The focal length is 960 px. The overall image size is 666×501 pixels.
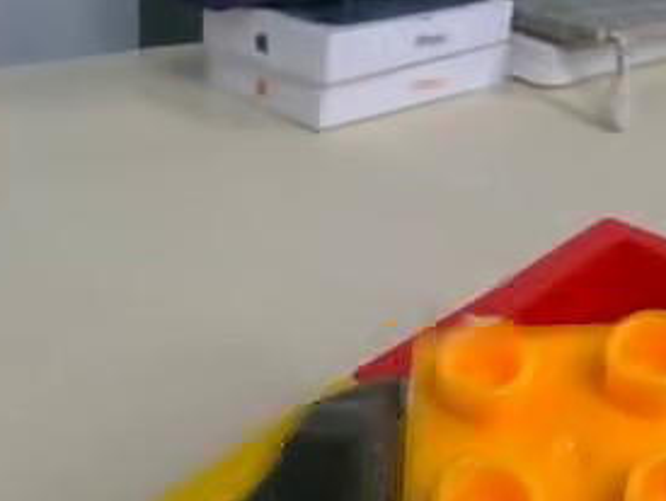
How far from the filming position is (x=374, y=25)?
1.774ft

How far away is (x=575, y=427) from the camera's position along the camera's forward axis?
0.285ft

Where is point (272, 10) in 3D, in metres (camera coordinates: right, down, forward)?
(-0.030, -0.128, 0.536)

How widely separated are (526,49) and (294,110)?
19.6 centimetres

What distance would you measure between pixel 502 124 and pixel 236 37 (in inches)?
6.32

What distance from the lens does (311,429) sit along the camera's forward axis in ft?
0.266

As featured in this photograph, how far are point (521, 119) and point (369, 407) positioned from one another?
1.722ft

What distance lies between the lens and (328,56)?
51.8cm

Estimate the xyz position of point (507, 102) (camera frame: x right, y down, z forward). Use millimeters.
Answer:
(112, -95, 616)

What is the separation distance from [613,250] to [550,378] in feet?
0.609

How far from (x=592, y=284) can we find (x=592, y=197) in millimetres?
242

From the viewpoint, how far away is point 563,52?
0.640 metres

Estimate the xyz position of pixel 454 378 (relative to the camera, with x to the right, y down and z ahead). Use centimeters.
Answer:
(1.2, 1.2, 9.2)

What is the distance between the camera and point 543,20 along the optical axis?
0.641 meters

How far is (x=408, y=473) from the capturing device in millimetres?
88

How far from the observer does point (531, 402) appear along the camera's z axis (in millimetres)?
90

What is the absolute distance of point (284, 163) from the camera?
491 mm
